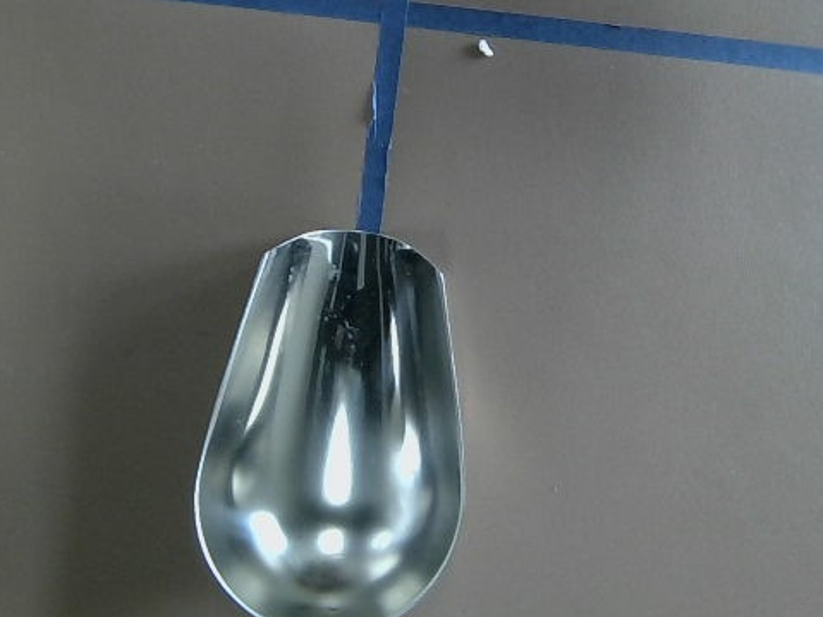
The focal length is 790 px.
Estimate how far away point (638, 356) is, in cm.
32.5
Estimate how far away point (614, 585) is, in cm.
32.9
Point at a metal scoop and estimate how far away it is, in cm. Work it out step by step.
Position in the image: (329, 488)
Opposite edges: (201, 458), (461, 458)
Apparent size = 461 − 201 = 260 px
Real size ≈ 9.7 cm
Distance = focal length × real size ÷ apparent size = 790 × 9.7 ÷ 260 = 29.5 cm
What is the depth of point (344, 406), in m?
0.302
